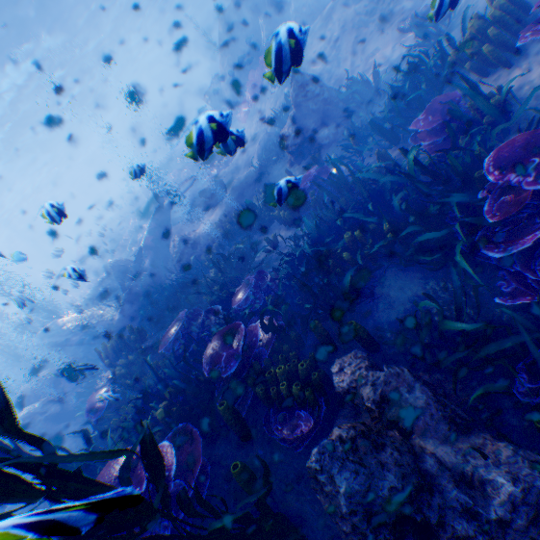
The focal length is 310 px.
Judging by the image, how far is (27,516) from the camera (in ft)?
2.07

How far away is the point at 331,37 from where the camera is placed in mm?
14017

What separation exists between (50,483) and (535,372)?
4014 mm

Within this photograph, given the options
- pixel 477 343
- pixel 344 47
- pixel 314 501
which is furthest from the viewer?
pixel 344 47

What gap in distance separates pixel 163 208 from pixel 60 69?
60.6ft

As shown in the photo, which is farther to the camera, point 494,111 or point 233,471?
point 494,111

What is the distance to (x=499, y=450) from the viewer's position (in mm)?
2501

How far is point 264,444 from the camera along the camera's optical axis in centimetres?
414

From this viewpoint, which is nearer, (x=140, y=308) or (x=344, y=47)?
(x=140, y=308)

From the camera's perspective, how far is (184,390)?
17.0ft

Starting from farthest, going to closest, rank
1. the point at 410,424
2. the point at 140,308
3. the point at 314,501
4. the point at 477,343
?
the point at 140,308, the point at 477,343, the point at 314,501, the point at 410,424

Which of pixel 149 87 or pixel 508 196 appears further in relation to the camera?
pixel 149 87

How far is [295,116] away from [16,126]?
2570 centimetres

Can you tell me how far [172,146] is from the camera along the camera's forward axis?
77.0 ft

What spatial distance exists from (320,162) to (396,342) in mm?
7531

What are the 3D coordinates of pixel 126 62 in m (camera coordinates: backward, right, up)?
(-38.31, -17.71, 25.50)

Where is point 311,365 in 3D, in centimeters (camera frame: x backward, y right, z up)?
(-445, 59, -139)

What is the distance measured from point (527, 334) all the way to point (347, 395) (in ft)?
6.39

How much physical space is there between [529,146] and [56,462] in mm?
5276

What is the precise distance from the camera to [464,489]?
92.3 inches

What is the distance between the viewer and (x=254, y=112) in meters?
19.6

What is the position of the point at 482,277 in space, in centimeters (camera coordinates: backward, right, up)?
(-416, 282, -11)

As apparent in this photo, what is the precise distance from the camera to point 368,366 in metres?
3.62
